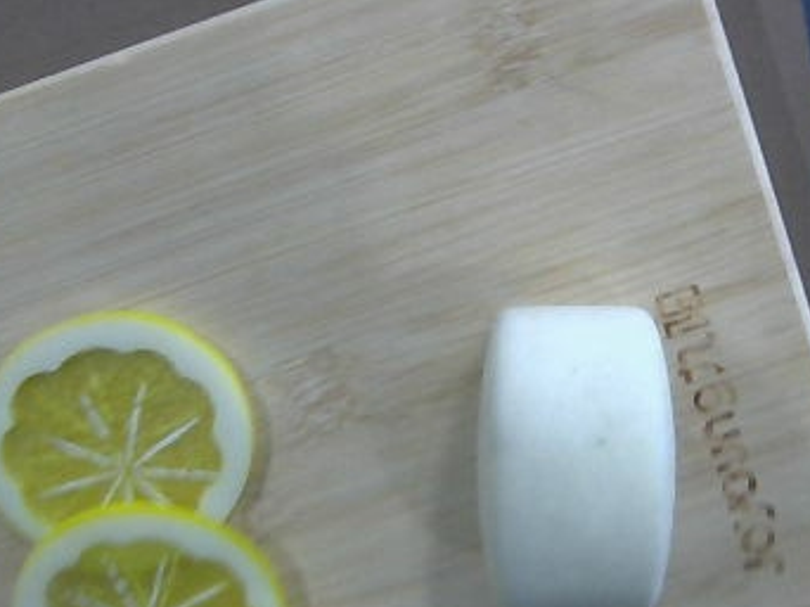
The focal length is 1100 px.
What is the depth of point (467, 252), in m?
0.24
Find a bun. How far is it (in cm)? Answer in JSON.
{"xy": [581, 458], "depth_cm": 20.5}
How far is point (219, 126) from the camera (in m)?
0.23
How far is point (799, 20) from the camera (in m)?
0.24
